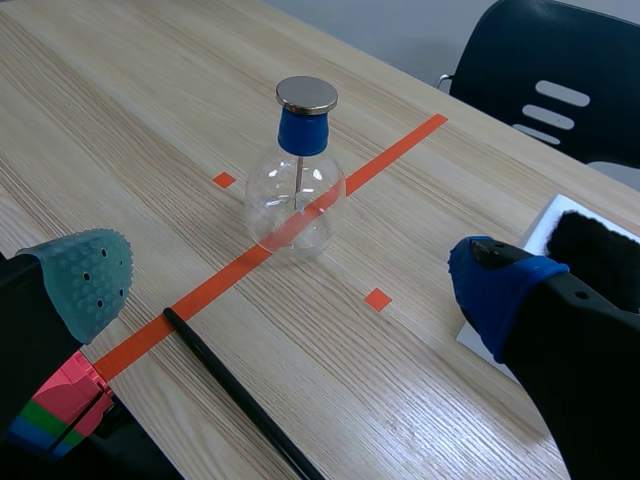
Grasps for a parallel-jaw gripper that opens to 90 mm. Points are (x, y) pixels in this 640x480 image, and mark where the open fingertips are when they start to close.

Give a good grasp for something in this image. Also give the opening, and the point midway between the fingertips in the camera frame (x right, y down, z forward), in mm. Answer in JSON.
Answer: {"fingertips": [[254, 119], [346, 147]], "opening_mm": 77, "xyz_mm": [-21, -82, 306]}

